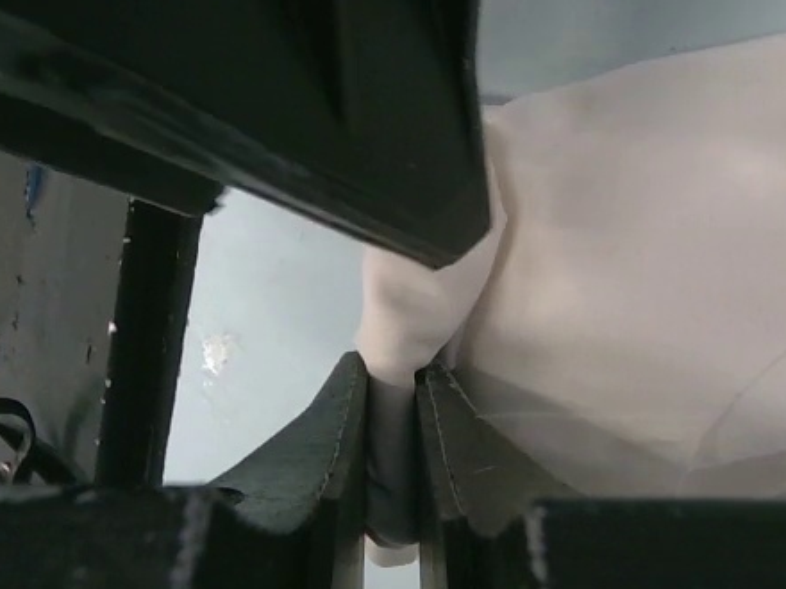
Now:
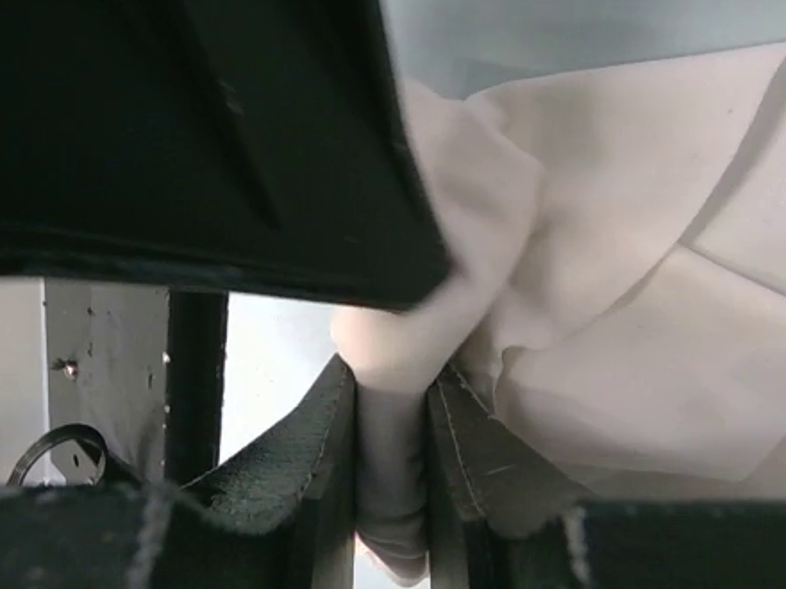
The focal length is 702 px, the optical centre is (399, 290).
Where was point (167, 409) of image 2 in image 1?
[107, 384]
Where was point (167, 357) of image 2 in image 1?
[113, 328]
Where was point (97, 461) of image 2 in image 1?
[17, 445]
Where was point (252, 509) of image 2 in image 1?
on the gripper
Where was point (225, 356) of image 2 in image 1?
[185, 327]
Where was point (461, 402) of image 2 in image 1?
on the gripper
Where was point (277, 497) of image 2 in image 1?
on the gripper
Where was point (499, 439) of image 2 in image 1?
on the gripper
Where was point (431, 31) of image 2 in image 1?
out of view
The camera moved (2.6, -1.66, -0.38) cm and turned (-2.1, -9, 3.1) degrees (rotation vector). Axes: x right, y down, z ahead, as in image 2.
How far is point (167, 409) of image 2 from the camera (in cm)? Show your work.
In image 1: (107, 384)
Lens distortion: small
With the camera's turn undone = (107, 384) rotated by (2.1, 9, -3.1) degrees = (235, 366)
Parallax in x = 235 - 167 = 68 px
Pixels from centre = 235 - 399 = -164 px
Depth = (focal length * move right - pixels from centre * move ahead) / parallax = (702 * 2.6 - (-164) * (-0.38)) / 68 = (1825.2 - 62.32) / 68 = 1762.88 / 68 = 25.9 cm
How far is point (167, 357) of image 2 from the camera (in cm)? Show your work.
In image 1: (113, 328)
Lens distortion: small
With the camera's turn undone = (113, 328) rotated by (2.1, 9, -3.1) degrees = (237, 313)
Parallax in x = 237 - 167 = 70 px
Pixels from centre = 237 - 399 = -162 px
Depth = (focal length * move right - pixels from centre * move ahead) / parallax = (702 * 2.6 - (-162) * (-0.38)) / 70 = (1825.2 - 61.56) / 70 = 1763.64 / 70 = 25.2 cm
